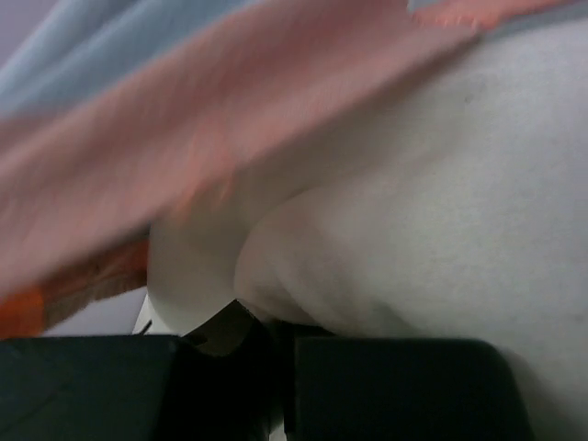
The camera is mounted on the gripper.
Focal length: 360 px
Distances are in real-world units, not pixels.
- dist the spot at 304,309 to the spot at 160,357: 5.6 centimetres.
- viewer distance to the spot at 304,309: 8.5 centimetres.
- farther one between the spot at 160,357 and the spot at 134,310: The spot at 134,310.
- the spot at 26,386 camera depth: 3.1 centimetres.
